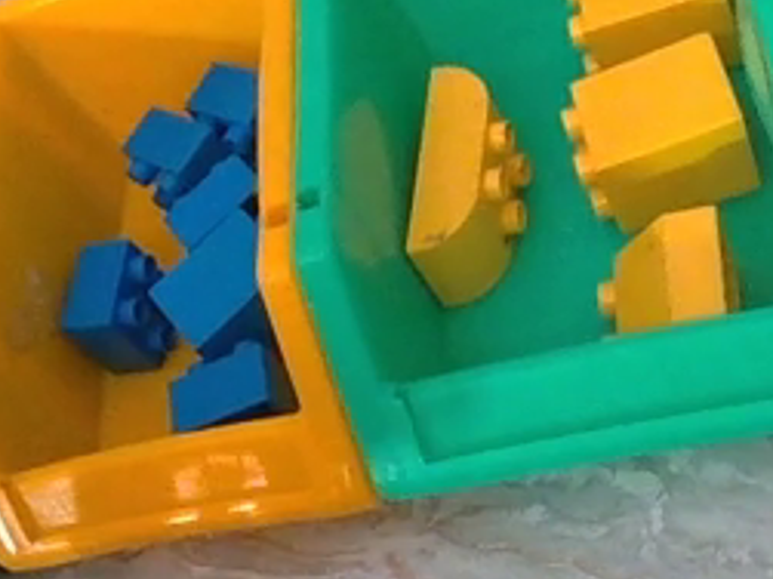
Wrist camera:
Would the small blue brick at pixel (112, 318) go between two walls 4 cm apart?
yes
how big is the small blue brick at pixel (112, 318) lengthwise
(Unit: cm) Roughly is fine.
4
please estimate depth for the yellow brick at pixel (654, 124)
(Unit: cm) Roughly is fine.
31
